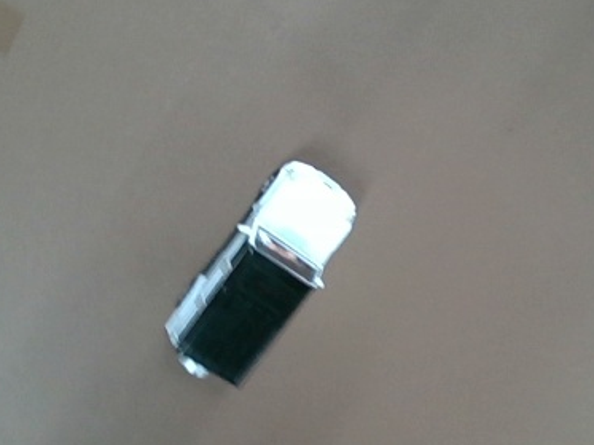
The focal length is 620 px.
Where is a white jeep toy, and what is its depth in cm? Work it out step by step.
Location: (263, 271)
Edges: (192, 374), (334, 179)
Apparent size = sqrt((334 - 192)^2 + (374 - 179)^2) = 241 px
True size: about 14.0 cm
Distance from the camera = focal length * true size / apparent size = 620 * 14.0 / 241 = 36.0 cm
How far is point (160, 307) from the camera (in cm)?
37.2
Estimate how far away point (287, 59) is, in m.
0.341
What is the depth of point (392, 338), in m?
0.405
